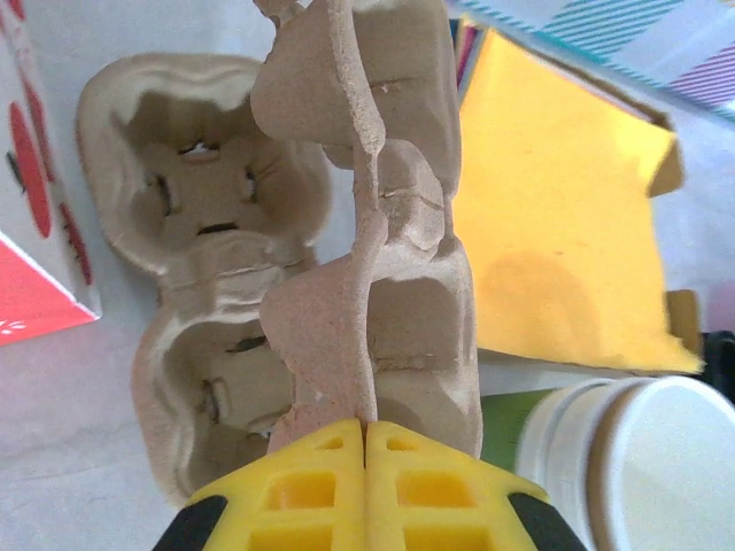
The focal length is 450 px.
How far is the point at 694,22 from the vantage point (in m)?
0.407

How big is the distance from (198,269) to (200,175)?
0.073m

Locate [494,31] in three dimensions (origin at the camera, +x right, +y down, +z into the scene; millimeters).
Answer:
(81, -149, 272)

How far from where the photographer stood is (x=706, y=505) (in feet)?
0.549

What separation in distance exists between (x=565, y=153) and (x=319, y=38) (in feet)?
0.888

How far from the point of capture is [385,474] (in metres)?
0.068

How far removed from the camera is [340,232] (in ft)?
0.942

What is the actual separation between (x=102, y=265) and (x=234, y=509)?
21.1 cm

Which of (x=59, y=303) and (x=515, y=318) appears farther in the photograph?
(x=515, y=318)

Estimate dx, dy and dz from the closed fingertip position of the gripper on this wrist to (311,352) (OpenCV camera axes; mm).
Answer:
(-12, -17, 15)

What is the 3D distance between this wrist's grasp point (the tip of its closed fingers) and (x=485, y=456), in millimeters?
149

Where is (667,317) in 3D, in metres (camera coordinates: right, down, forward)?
(0.229, 0.030, 0.333)

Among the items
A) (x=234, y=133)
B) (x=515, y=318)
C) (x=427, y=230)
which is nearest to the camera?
(x=427, y=230)

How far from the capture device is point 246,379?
0.755ft

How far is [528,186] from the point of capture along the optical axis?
30.8cm

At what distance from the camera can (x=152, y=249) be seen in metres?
0.188

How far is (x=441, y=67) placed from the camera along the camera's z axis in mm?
136

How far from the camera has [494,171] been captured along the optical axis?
0.979 feet

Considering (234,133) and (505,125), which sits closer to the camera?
(234,133)

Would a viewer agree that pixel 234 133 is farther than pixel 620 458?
Yes

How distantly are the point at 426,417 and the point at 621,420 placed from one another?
79mm

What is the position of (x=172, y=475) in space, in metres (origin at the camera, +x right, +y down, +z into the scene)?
(-0.073, 0.078, 0.174)

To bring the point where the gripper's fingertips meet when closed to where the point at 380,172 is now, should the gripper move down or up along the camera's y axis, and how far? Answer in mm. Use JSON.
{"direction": "up", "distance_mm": 60}

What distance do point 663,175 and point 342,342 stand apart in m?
0.376

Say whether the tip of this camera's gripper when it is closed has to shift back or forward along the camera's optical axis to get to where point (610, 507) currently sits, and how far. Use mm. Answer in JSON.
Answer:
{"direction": "forward", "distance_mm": 55}

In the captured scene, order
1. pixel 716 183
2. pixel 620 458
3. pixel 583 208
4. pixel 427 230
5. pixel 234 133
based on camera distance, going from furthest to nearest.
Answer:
pixel 716 183, pixel 583 208, pixel 234 133, pixel 620 458, pixel 427 230

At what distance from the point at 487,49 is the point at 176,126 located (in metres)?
0.186
